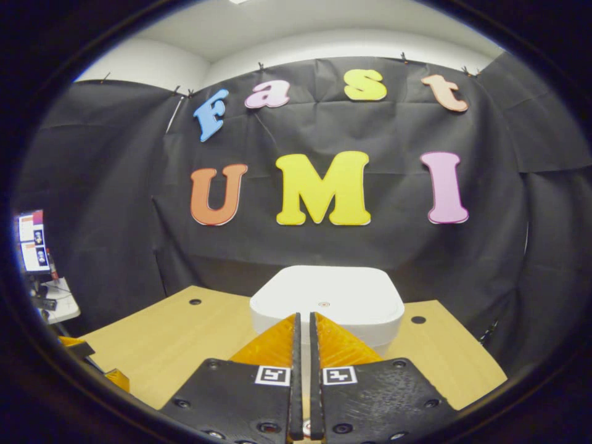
**How far back from the lens is point [220, 159] in millimetres? No need to be exact. Write numbers in words.**
Eight hundred fifty-three millimetres

**If I'm looking through this camera, how far away is the lid at [325, 296] in millimetres? No need to be exact. Write numbers in words.**
Two hundred fifty millimetres

**Is point [303, 134] less than 460 millimetres away from where the picture was taken? Answer yes or no.**
No

